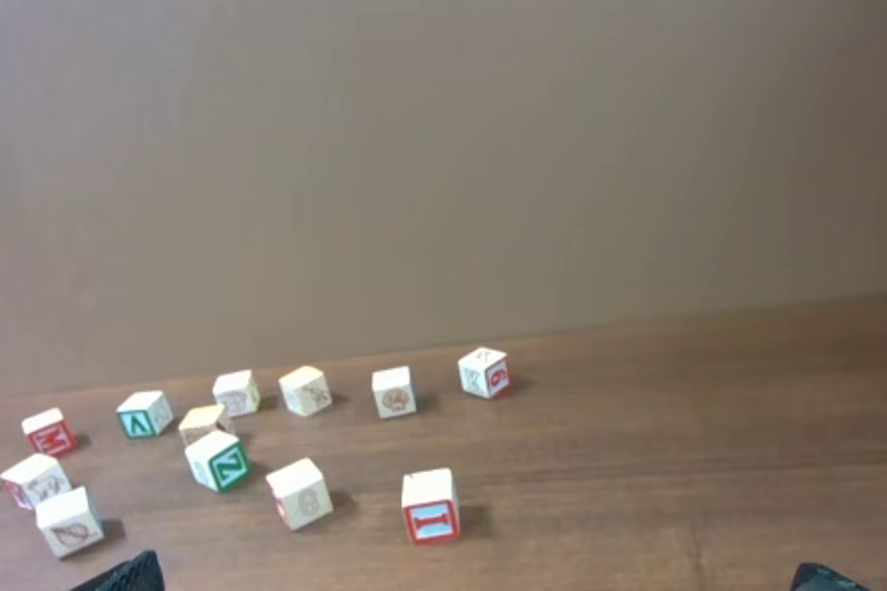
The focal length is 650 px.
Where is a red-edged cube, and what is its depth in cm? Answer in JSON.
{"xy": [430, 500], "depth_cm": 37.4}
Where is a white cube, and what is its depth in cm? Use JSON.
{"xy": [297, 486], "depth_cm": 40.9}
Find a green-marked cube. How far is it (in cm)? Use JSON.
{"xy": [217, 456], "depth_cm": 46.5}
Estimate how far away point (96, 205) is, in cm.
60.8
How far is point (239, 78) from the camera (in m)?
0.55
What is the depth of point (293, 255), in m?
0.62
